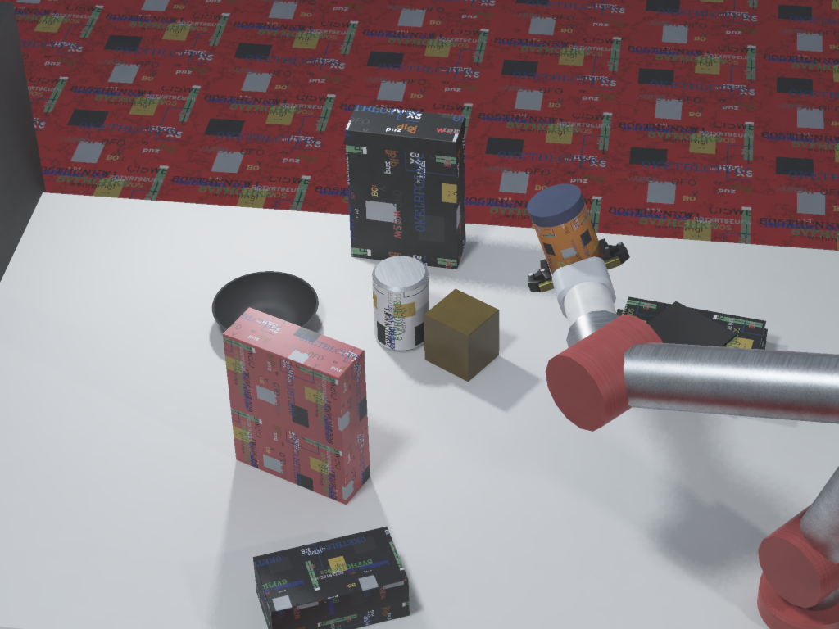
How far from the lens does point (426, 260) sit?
2.823m

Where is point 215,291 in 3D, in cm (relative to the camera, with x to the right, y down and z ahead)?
(-28.4, -3.2, 279.6)

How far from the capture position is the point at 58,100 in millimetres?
4485

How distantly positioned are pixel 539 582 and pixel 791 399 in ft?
1.526

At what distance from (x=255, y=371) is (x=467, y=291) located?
46.7 cm

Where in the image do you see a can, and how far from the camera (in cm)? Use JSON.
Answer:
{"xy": [400, 302], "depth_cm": 263.4}

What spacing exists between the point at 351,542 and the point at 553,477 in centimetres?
30.1

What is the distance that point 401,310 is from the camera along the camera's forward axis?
264.3 cm

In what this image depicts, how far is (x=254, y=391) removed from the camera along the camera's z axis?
2437mm

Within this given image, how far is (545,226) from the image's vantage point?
91.77 inches

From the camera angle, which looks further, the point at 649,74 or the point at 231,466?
the point at 649,74

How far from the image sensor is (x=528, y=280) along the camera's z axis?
235.6 cm

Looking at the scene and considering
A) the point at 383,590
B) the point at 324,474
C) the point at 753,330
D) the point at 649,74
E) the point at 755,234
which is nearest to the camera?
the point at 383,590

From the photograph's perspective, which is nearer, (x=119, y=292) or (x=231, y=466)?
(x=231, y=466)

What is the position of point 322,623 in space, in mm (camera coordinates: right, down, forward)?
(-111, 353, 2301)

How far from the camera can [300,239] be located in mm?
2881

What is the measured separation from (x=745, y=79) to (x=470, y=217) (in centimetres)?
79.2

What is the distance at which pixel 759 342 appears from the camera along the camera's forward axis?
262.4 cm
